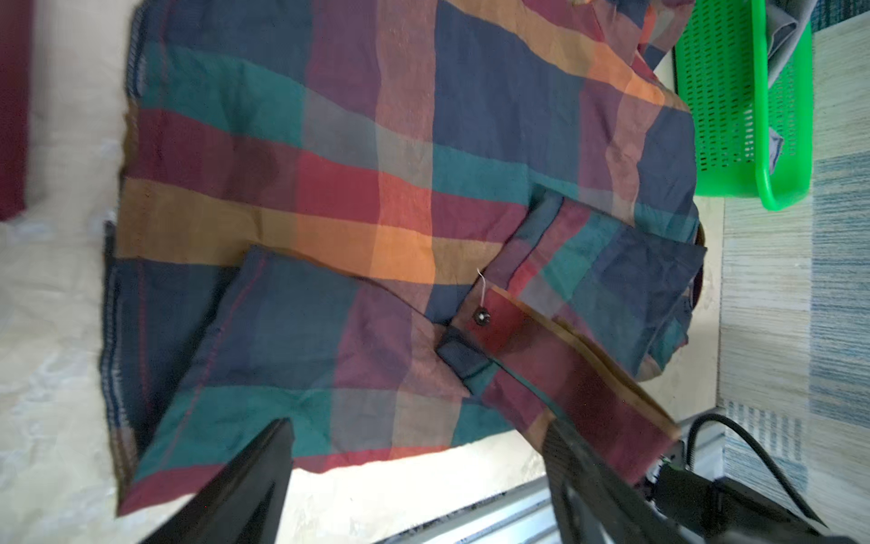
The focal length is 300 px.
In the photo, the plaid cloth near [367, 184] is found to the left of the gripper.
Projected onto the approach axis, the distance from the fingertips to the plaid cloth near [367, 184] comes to 14.2 centimetres.
